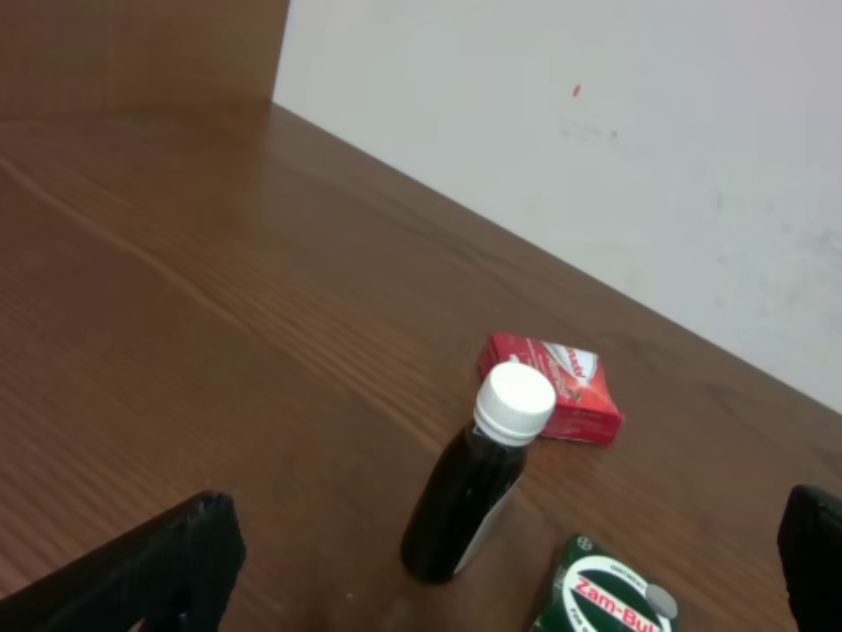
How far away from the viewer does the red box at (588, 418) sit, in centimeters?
The camera is separated from the red box at (588, 418) by 37.6 centimeters.
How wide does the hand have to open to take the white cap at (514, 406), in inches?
Edge to edge, the white cap at (514, 406) spans 1.1 inches.
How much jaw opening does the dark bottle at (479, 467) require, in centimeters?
From the image, the width of the dark bottle at (479, 467) is estimated at 3.2 centimeters.
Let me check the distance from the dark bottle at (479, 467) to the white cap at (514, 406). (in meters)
The segment joining the dark bottle at (479, 467) and the white cap at (514, 406) has a length of 0.032 meters.
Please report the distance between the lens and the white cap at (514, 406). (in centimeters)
The estimated depth of the white cap at (514, 406) from the camera is 21.7 centimeters.
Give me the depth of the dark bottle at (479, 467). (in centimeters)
Along the camera's viewing axis, the dark bottle at (479, 467) is 22.9 centimeters out.
